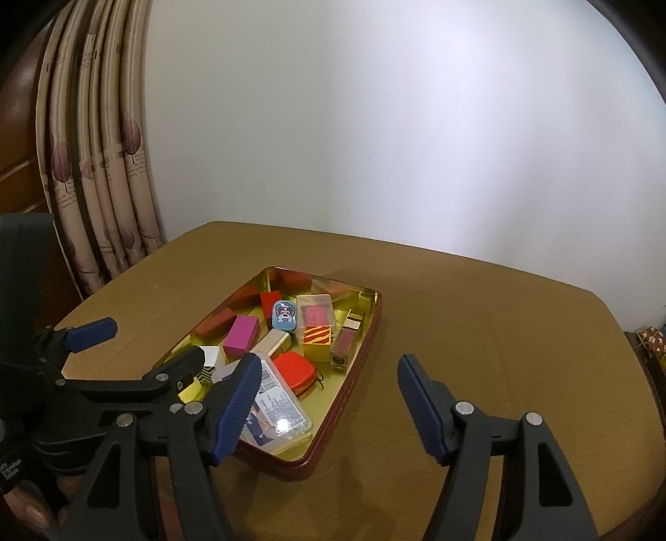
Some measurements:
The camera sees pixel (306, 371) at a depth of 11.6 inches.
The yellow striped cube at pixel (318, 342) has a depth from the camera of 12.5 inches.
The red case at pixel (296, 369) is at a depth of 11.7 inches.
The depth of pixel (146, 141) is 26.1 inches.
Looking through the camera, pixel (388, 380) is about 12.3 inches away.
distance from the yellow striped cube at pixel (318, 342) to the red case at pixel (296, 369) is roughly 1.7 inches
Of pixel (115, 274) and pixel (355, 190), the one sitting further away is pixel (115, 274).
The distance between the lens and pixel (282, 171) is 24.5 inches.
